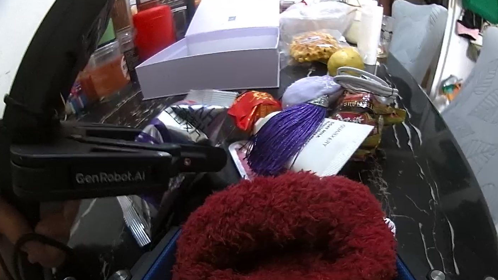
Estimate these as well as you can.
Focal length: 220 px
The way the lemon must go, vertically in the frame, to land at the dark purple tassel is down.
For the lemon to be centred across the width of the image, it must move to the left.
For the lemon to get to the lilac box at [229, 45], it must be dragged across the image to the left.
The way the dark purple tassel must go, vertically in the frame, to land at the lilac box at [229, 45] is up.
